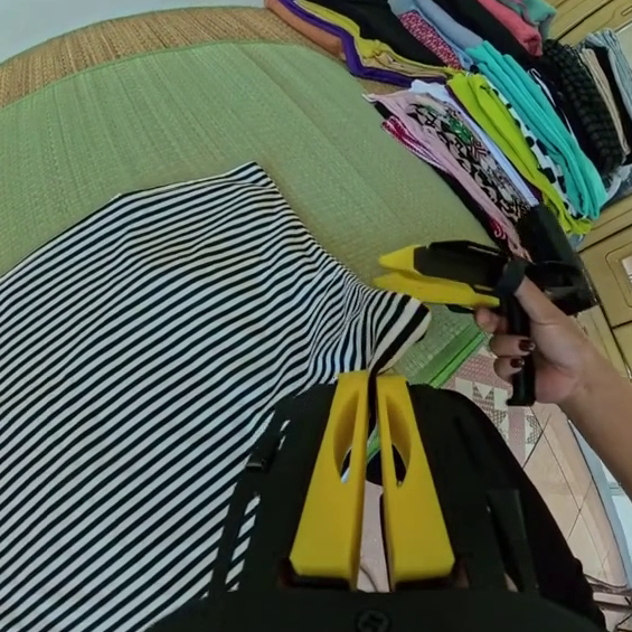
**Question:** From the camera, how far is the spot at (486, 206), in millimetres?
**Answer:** ~599 millimetres

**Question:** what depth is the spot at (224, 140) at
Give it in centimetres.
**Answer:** ~44.1 centimetres

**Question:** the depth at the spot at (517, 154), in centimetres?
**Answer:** ~51.4 centimetres

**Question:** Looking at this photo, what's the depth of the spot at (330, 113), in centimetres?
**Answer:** ~56.8 centimetres

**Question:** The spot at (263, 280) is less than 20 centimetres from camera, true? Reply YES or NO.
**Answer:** NO

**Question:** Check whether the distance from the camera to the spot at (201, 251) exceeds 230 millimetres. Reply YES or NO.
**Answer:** YES

